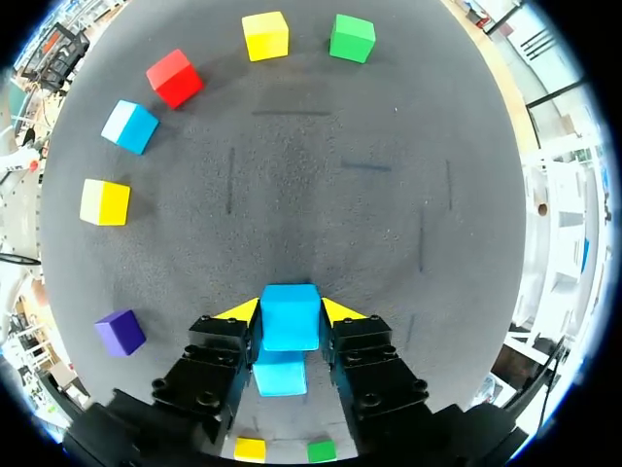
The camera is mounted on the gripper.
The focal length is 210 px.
How far back is the point at <399, 109> relative to the blue cube seen at <291, 321>, as seen by the camera?
A. 5.9 centimeters B. 2.9 centimeters
=> B
what's the real distance the blue cube seen at <291, 321> to the point at <275, 104>
A. 7.5 centimeters B. 13.1 centimeters
=> B
Please estimate how far the point at <399, 109> lies from the point at <342, 112>.
A. 2.2 centimeters B. 1.0 centimeters C. 4.8 centimeters
=> C
Estimate depth: the point at <136, 139>.
A. 15.8 centimeters B. 10.4 centimeters
=> B
Give me the depth of the point at <275, 104>.
A. 7.3 centimeters B. 11.9 centimeters C. 4.5 centimeters
=> B
What is the direct line distance between the point at <359, 164> and the point at <136, 139>?
A. 15.7 centimeters B. 31.0 centimeters
=> A
Determine whether the point at <359, 164> is located at a distance greater than 5 centimeters from the camera.
A. No B. Yes
=> B
How far apart, point to point, are the point at <324, 104> and the point at <453, 158>?
A. 18.5 centimeters B. 11.1 centimeters
=> B
